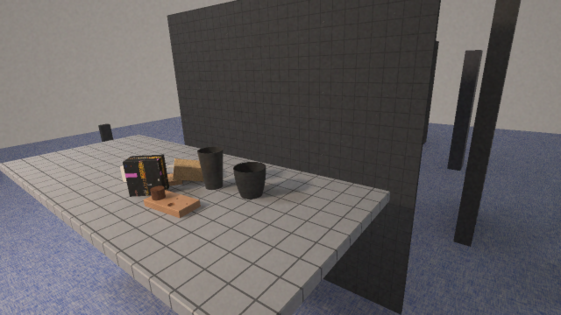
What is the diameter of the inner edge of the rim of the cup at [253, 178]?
3.1 inches
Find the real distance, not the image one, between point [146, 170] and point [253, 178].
11.1 inches
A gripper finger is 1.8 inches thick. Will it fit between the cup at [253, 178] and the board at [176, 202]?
yep
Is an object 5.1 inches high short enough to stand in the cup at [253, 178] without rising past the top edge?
nope
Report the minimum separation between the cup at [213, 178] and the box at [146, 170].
3.7 inches
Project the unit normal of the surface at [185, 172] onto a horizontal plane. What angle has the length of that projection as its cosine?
0°
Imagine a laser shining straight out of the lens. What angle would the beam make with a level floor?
18°
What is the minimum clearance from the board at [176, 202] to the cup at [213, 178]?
3.1 inches
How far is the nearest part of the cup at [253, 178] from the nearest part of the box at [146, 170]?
7.6 inches
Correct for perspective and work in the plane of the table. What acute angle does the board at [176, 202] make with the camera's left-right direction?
31°
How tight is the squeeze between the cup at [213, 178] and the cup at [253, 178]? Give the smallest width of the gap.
2.1 inches
